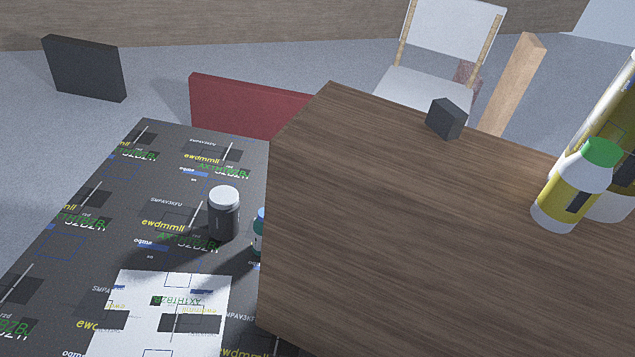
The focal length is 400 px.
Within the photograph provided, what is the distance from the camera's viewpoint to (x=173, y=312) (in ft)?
2.336

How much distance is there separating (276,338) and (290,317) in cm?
8.0

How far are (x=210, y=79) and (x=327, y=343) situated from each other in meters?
1.552

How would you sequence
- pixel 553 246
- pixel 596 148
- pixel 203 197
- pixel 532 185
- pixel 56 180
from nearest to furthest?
1. pixel 596 148
2. pixel 553 246
3. pixel 532 185
4. pixel 203 197
5. pixel 56 180

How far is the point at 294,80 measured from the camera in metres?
2.762

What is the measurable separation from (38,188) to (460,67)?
2417mm

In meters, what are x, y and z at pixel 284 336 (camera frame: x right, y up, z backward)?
(-0.058, -0.277, -0.697)

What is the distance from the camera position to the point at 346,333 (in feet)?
2.005

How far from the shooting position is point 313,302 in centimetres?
59.9

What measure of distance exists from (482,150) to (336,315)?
1.029ft

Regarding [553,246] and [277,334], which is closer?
[553,246]

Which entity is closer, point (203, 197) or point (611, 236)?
point (611, 236)

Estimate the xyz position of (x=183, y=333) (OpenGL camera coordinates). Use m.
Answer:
(-0.231, -0.267, -0.687)

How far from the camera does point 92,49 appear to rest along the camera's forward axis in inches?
81.28

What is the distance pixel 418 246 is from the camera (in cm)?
44.9

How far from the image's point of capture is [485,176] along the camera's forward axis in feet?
1.514

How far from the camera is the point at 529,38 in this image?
1.633 m

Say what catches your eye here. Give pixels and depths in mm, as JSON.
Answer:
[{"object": "bottle", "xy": [576, 185], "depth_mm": 371}, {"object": "jar", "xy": [223, 212], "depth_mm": 785}, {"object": "block", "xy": [446, 119], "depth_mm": 497}]
